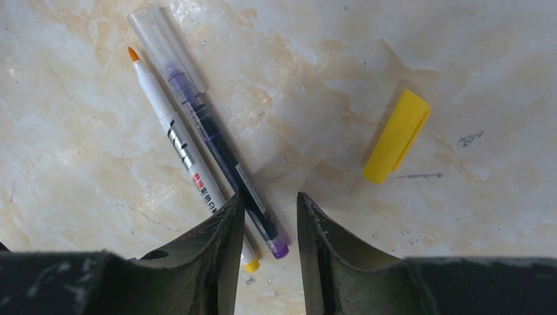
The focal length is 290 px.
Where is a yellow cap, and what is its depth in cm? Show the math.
Location: (412, 109)
Edges: (375, 182), (419, 97)
Apparent span = √((419 − 375)² + (182 − 97)²) = 96 px
Physical span ≈ 4.1 cm
Depth = focal length × physical span / apparent span = 290 × 4.1 / 96 = 12.4 cm
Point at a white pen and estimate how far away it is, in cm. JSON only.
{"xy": [169, 118], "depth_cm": 14.1}
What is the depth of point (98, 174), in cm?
17.6
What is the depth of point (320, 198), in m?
0.148
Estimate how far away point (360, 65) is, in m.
0.121
